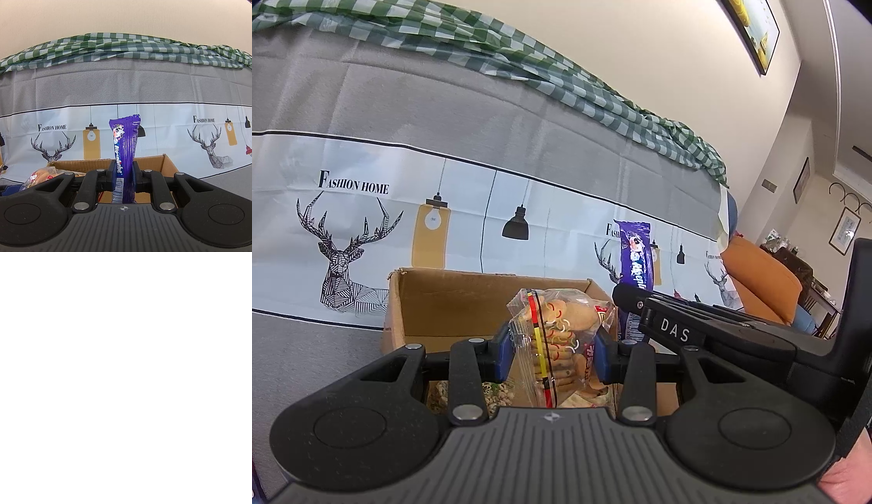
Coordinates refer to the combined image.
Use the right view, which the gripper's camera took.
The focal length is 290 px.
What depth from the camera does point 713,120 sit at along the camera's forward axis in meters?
1.065

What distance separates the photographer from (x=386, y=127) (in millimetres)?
377

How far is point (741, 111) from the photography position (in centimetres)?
115.0

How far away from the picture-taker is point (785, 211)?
8.830 feet

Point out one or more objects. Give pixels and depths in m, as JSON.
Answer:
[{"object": "cookie bag", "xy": [562, 341], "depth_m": 0.139}]

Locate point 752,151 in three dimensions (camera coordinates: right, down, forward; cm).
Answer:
(126.7, -68.8, 142.9)

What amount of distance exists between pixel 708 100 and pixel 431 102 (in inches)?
44.28

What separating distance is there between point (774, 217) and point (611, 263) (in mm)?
3044

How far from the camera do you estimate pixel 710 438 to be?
4.7 centimetres

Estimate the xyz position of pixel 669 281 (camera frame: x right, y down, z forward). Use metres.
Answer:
(0.364, 0.071, 0.861)

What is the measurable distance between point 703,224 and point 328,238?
1.193 metres

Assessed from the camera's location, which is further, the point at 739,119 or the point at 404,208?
the point at 739,119

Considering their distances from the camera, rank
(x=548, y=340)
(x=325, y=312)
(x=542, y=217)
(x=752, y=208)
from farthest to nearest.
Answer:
(x=752, y=208) → (x=542, y=217) → (x=325, y=312) → (x=548, y=340)

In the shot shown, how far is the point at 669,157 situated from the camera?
806 millimetres

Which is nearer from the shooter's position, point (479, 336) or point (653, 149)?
point (479, 336)

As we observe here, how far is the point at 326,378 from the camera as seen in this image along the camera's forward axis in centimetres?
22.9

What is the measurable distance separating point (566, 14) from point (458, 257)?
0.673m

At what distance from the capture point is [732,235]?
1.312 m
